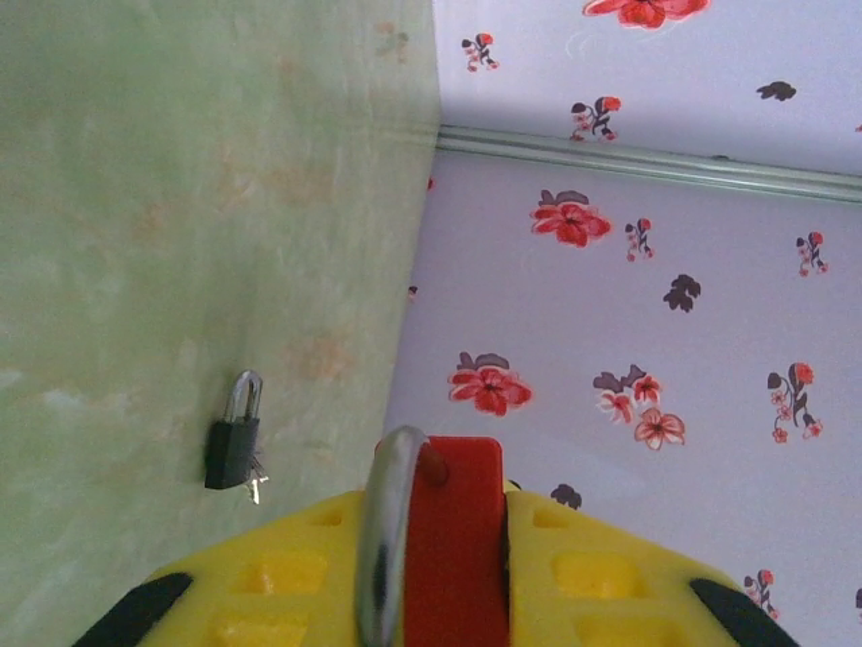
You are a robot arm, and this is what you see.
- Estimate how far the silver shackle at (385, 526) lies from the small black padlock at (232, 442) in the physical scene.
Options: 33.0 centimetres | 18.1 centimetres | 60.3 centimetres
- 18.1 centimetres
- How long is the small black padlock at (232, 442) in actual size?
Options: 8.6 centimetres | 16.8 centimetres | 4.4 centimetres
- 4.4 centimetres
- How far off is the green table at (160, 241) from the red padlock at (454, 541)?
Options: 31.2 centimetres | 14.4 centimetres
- 14.4 centimetres
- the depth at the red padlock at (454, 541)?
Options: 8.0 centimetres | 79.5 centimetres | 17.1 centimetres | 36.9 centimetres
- 8.0 centimetres
